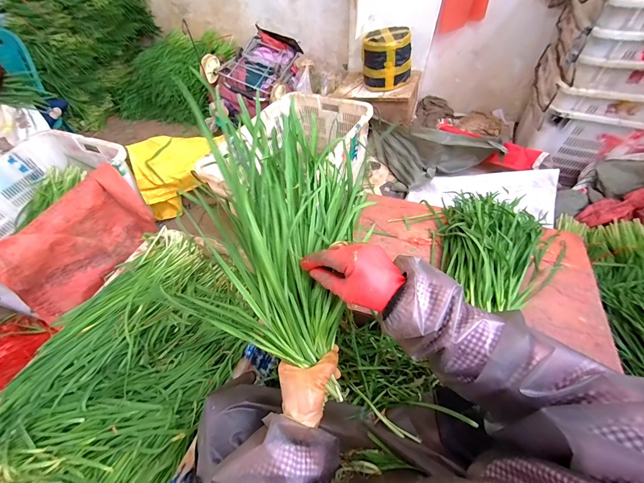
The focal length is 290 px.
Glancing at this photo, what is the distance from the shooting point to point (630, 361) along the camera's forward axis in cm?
77.7

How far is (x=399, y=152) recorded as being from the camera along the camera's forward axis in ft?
4.943

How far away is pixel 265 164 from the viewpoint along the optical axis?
455mm

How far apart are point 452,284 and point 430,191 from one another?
115.4 cm

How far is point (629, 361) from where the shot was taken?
0.778m

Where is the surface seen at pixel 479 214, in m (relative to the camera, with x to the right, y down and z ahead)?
(0.415, -0.071, 0.770)

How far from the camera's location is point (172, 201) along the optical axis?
4.476ft

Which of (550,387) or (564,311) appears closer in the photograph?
(550,387)

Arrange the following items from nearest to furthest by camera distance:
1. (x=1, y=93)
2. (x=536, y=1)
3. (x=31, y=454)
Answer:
(x=31, y=454) < (x=1, y=93) < (x=536, y=1)

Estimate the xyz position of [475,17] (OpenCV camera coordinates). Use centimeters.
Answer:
(81.3, -118.0, 155.0)

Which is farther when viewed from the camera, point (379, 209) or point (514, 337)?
point (379, 209)

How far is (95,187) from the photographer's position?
1048 millimetres

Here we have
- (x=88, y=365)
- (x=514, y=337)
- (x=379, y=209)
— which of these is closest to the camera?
(x=514, y=337)

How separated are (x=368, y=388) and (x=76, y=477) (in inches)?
21.73

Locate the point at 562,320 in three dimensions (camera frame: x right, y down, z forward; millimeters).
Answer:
(539, 178, 657)

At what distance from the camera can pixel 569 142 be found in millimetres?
1300

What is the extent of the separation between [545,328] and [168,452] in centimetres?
80.6

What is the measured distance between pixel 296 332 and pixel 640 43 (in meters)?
1.518

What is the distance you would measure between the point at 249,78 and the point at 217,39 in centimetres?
63.8

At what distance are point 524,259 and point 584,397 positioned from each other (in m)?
0.514

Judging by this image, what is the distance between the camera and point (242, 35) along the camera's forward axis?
2023mm

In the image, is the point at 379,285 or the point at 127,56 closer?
the point at 379,285

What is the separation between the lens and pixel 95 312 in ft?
2.298
